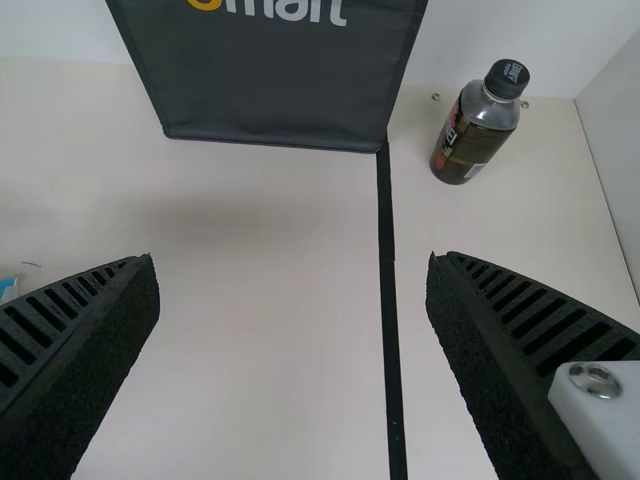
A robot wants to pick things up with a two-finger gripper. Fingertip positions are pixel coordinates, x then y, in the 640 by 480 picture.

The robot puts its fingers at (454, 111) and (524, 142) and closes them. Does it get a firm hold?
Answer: No

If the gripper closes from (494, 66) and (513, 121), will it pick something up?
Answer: Yes

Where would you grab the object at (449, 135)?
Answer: [[480, 66], [526, 116]]

